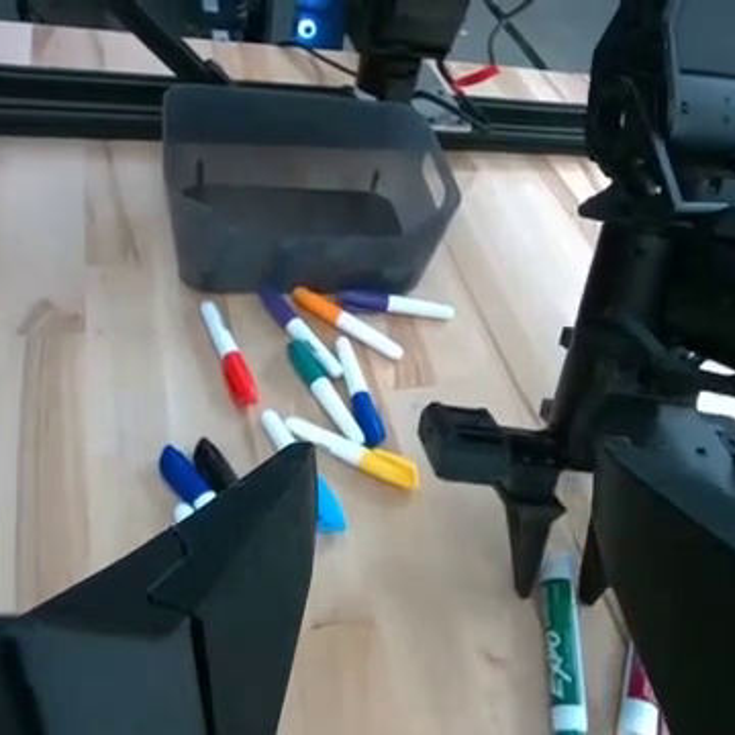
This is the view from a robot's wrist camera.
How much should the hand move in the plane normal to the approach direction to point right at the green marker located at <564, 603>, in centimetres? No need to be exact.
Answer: right 7 cm, down 19 cm
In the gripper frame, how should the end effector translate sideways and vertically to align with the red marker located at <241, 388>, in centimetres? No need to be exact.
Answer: left 11 cm, down 10 cm
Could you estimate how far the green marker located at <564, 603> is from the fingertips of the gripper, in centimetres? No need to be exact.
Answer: 28 cm
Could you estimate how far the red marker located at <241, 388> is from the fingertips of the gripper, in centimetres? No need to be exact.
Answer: 31 cm
